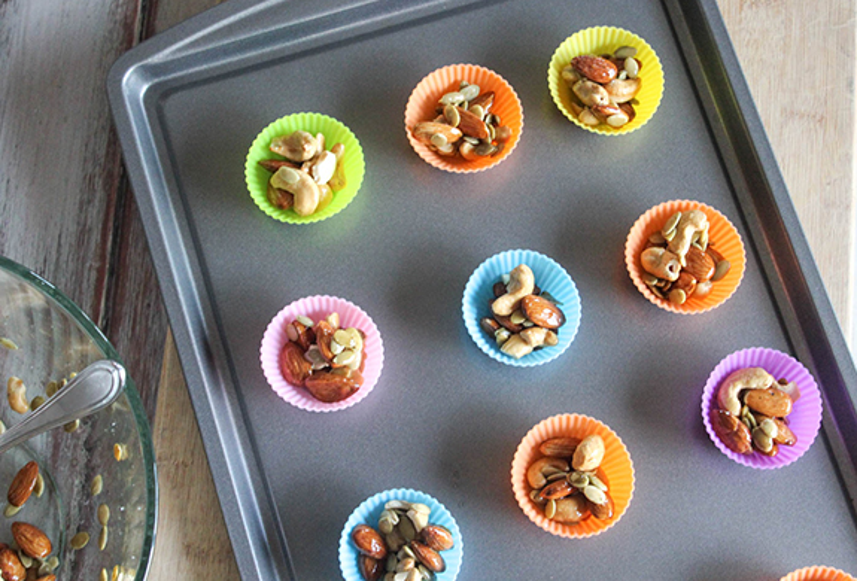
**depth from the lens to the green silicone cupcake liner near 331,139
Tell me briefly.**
539 mm, roughly.

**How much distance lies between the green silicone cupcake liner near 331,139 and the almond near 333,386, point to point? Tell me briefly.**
117 mm or so.

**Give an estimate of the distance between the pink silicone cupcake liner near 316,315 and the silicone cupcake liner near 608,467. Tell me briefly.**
That's roughly 145 mm.

